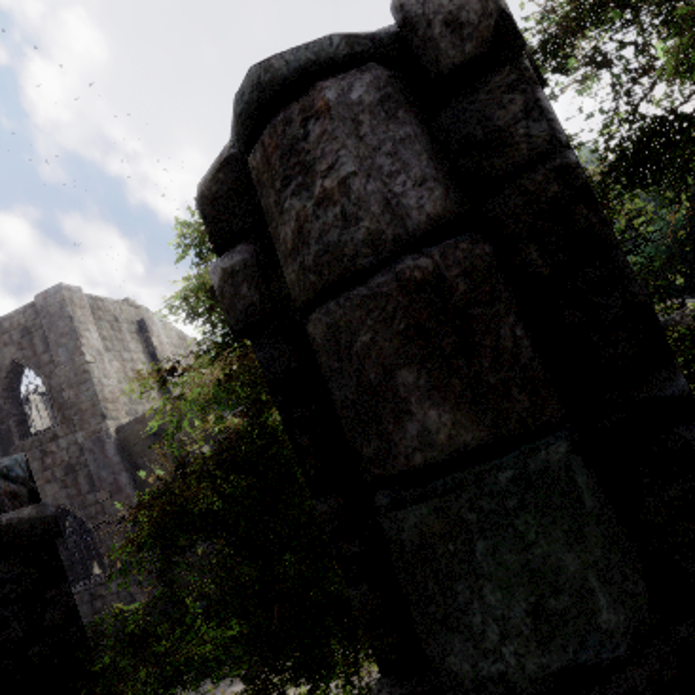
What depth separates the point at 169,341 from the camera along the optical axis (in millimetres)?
30342

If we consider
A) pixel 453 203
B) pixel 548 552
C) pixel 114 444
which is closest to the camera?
pixel 548 552

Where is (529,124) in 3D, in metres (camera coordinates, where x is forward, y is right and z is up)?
(1.81, 0.54, 0.67)

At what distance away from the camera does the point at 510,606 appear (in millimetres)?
1561

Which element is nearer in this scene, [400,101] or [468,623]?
[468,623]

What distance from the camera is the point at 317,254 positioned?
180 centimetres

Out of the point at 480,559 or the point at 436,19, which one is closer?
the point at 480,559

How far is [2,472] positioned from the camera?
490cm

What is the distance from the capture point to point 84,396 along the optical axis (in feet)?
75.0

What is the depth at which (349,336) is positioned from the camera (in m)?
1.78

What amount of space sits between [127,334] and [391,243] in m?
27.1

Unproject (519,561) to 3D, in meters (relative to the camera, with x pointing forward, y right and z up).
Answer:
(1.57, 0.45, -0.56)

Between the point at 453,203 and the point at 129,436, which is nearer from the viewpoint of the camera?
the point at 453,203

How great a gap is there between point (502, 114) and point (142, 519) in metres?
4.60

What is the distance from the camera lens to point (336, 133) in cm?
180

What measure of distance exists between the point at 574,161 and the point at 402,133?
0.52 metres

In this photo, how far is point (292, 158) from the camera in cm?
186

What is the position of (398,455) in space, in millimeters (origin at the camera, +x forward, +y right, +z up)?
(1704, 145, -302)

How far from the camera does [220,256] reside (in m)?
2.36

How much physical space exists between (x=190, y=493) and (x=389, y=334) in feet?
12.9

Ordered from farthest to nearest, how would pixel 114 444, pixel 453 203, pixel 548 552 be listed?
1. pixel 114 444
2. pixel 453 203
3. pixel 548 552

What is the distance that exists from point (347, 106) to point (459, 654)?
5.25 feet

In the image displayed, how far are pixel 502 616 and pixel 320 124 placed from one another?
1472 millimetres
